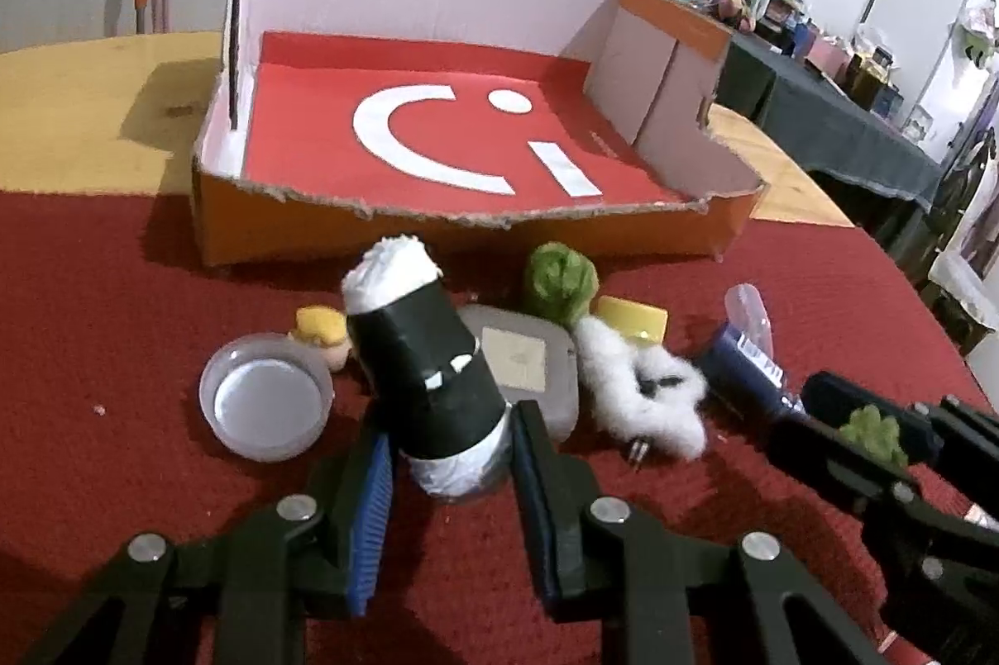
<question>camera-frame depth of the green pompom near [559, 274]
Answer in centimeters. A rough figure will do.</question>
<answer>18 cm</answer>
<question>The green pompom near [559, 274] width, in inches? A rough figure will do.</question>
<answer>1 in</answer>
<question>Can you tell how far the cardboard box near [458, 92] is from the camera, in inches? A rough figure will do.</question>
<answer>13 in</answer>
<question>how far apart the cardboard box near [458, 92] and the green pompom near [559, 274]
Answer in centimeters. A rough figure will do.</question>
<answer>21 cm</answer>
